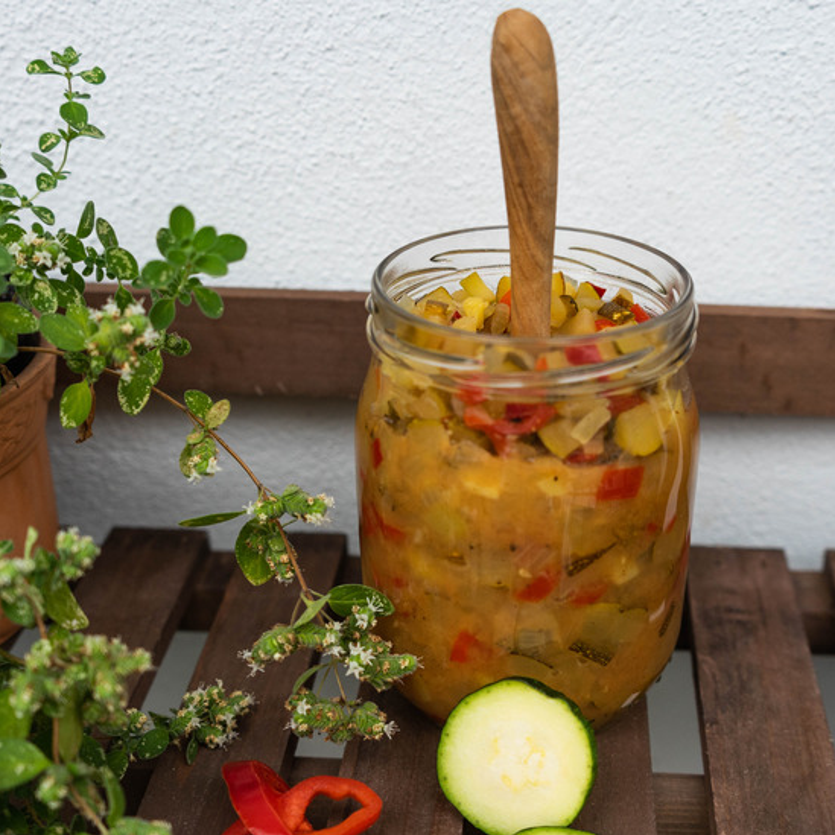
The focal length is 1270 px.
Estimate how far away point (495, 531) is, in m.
0.346
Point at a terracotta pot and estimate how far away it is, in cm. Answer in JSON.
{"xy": [8, 469], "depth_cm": 39.6}
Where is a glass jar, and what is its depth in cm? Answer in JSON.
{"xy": [530, 469], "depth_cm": 33.8}
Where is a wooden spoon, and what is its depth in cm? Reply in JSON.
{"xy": [527, 161], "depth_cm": 32.5}
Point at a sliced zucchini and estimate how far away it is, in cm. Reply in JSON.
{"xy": [516, 758], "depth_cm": 34.5}
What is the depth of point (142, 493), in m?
0.515
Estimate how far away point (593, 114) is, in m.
0.430
